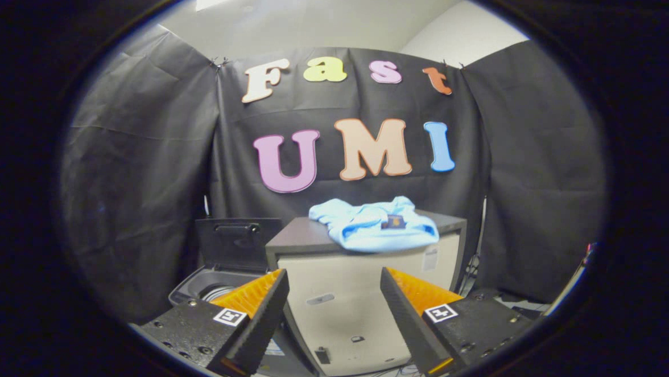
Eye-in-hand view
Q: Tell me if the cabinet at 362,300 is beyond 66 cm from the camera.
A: No.
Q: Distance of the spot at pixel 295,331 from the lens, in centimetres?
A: 29.0 cm.
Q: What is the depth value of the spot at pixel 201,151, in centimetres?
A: 66.7 cm.
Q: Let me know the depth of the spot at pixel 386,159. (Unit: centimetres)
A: 78.8 cm.
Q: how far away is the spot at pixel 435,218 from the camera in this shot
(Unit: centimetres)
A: 37.0 cm.
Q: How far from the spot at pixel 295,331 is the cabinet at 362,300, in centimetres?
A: 19.0 cm.
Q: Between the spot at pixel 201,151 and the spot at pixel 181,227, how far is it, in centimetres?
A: 38.7 cm.
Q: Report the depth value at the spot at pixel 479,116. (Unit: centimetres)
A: 79.3 cm.
